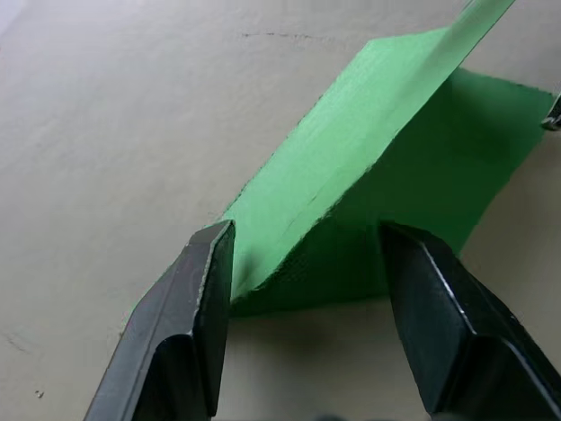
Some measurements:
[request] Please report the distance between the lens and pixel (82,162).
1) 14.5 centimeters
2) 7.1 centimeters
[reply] 1
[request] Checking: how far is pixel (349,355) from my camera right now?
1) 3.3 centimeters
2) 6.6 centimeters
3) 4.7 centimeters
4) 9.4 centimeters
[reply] 4
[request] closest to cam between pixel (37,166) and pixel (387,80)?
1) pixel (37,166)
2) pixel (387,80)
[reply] 2
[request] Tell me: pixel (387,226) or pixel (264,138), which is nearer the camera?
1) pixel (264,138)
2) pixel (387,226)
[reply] 2
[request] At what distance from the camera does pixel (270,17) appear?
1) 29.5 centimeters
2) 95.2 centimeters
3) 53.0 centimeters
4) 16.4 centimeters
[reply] 4
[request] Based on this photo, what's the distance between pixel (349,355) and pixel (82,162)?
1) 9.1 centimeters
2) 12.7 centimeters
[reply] 2
